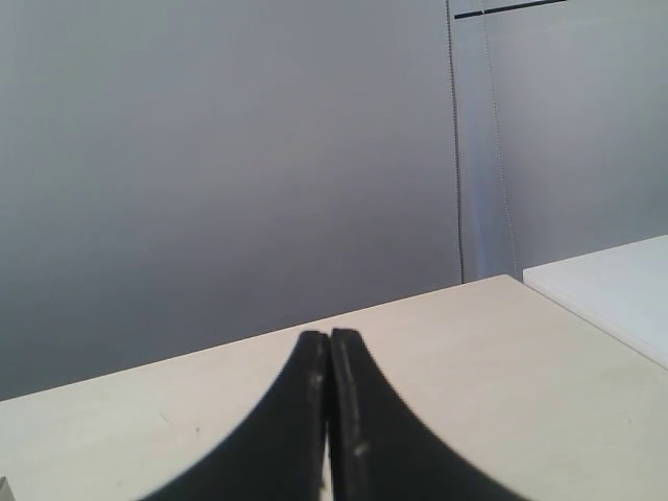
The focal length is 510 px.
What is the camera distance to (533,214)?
0.925m

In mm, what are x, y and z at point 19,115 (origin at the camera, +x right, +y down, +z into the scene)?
(-424, -154, 703)

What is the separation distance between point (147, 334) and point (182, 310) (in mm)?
66

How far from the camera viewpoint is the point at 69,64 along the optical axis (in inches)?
27.41

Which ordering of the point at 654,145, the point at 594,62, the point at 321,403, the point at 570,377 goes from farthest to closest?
the point at 654,145 → the point at 594,62 → the point at 570,377 → the point at 321,403

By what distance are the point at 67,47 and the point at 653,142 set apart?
0.957m

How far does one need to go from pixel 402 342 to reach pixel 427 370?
0.217 ft

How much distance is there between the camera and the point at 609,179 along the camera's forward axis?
36.58 inches

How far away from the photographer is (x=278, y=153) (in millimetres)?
797

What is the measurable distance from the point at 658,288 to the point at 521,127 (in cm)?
35.1

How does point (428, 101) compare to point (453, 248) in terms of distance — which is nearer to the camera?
point (428, 101)

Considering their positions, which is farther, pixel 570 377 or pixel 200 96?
pixel 200 96

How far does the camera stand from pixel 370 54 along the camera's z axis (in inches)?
30.88

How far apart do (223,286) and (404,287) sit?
1.056 ft

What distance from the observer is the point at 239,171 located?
0.791 m

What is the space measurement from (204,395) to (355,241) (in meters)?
0.390

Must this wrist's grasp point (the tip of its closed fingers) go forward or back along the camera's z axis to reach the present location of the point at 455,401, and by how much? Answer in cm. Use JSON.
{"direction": "forward", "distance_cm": 37.5}

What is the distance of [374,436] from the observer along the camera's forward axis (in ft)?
0.245

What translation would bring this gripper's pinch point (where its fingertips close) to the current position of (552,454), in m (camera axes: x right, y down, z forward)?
(0.174, 0.146, 0.290)

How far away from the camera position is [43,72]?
27.30 inches

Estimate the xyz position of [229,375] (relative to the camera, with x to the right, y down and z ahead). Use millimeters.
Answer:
(-122, 173, 611)

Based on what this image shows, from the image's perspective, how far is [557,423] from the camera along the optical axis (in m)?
0.444

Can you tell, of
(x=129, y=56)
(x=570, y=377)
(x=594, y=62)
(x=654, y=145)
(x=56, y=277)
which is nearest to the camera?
(x=570, y=377)

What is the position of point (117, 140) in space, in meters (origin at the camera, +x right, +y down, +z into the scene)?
(-0.306, -0.126, 0.736)

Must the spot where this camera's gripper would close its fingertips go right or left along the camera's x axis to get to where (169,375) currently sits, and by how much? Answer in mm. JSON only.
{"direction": "left", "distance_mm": 200}

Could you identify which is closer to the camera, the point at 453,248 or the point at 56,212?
the point at 56,212

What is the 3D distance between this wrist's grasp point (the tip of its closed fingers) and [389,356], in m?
0.489
